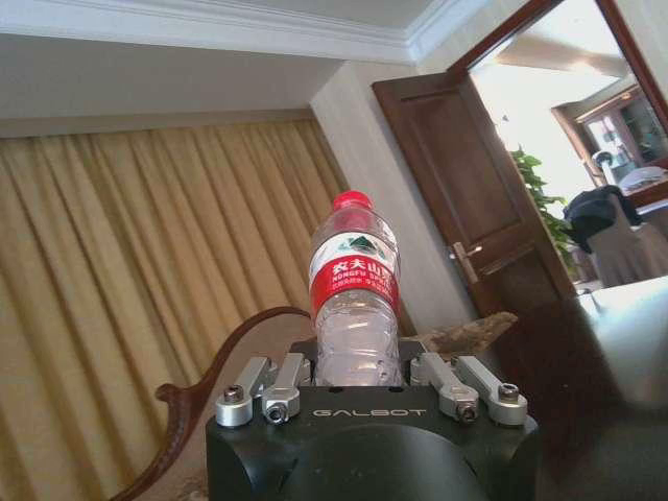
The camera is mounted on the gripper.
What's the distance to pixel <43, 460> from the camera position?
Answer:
64.1 in
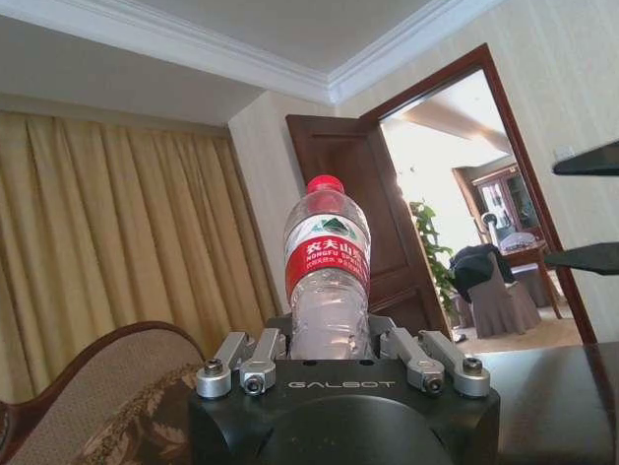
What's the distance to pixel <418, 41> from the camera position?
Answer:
96.4 in
